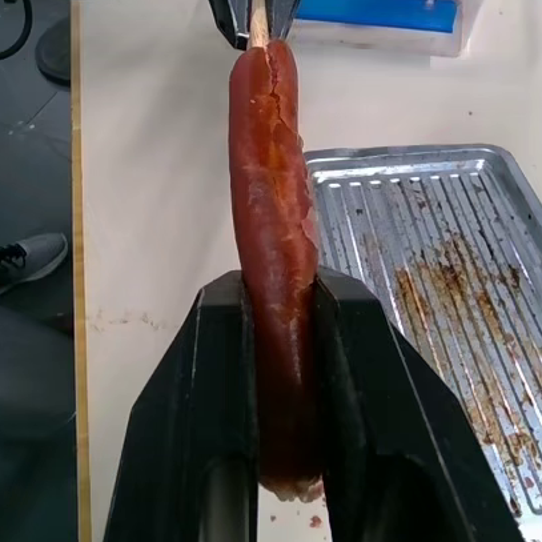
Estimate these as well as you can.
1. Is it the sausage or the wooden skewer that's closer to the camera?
the sausage
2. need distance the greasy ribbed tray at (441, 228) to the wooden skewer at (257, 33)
about 190 millimetres
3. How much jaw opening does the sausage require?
about 12 millimetres
